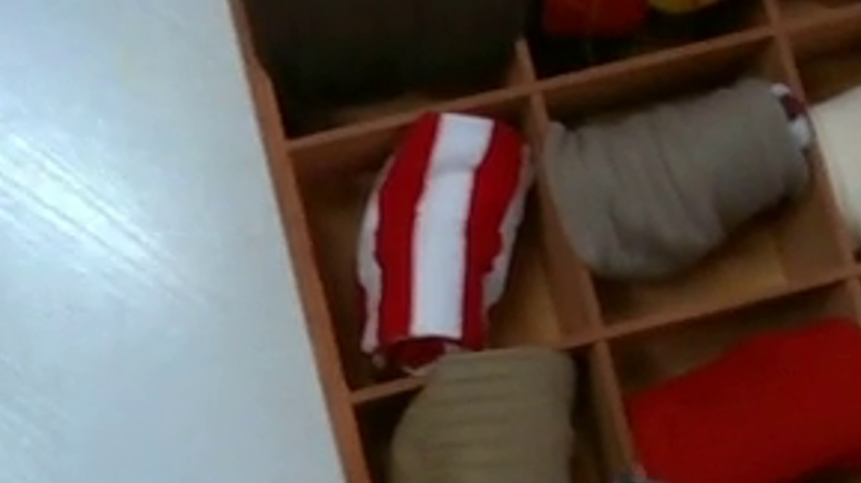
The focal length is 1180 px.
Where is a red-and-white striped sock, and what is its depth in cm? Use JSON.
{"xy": [439, 234], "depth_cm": 37.4}
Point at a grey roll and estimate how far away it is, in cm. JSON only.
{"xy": [662, 174], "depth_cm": 37.6}
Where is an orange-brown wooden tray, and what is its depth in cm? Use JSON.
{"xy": [311, 293], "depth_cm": 38.1}
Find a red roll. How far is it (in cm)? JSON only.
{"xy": [758, 424], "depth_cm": 37.2}
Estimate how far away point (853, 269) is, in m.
0.377
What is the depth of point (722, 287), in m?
0.404
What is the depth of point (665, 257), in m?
0.382
